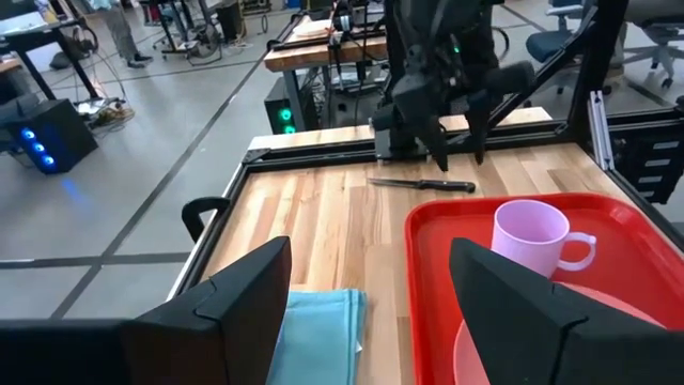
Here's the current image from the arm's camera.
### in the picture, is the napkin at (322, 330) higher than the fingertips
No

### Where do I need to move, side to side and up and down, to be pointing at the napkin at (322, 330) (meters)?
Left: 0.04 meters and down: 0.28 meters

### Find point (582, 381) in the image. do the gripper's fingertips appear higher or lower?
Higher

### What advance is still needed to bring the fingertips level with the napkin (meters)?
About 0.28 meters

